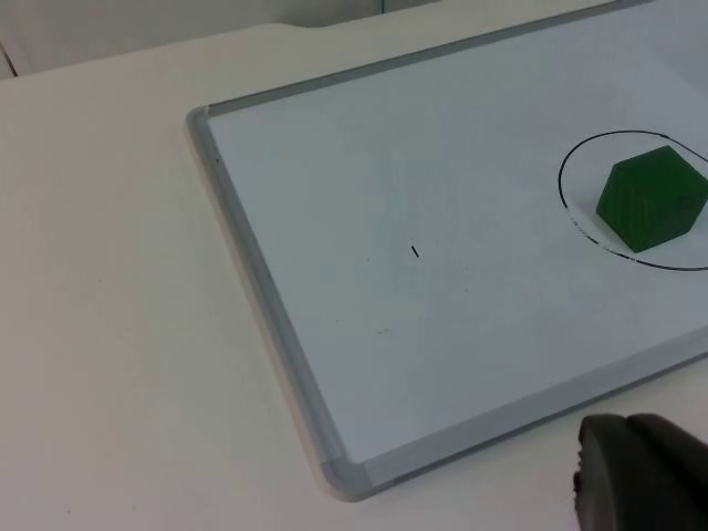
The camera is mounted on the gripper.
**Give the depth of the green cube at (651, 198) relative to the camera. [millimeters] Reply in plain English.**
The green cube at (651, 198) sits 471 millimeters from the camera.

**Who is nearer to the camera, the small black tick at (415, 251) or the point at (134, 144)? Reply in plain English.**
Of the small black tick at (415, 251) and the point at (134, 144), the camera is closer to the small black tick at (415, 251).

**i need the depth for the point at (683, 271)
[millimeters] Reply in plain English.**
The camera is separated from the point at (683, 271) by 488 millimeters.

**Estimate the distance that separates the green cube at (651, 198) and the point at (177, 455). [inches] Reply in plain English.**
The green cube at (651, 198) and the point at (177, 455) sit about 13.9 inches from each other.

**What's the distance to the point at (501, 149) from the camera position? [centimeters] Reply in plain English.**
The camera is separated from the point at (501, 149) by 57.6 centimeters.

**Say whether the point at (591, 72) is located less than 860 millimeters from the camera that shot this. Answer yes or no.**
Yes.

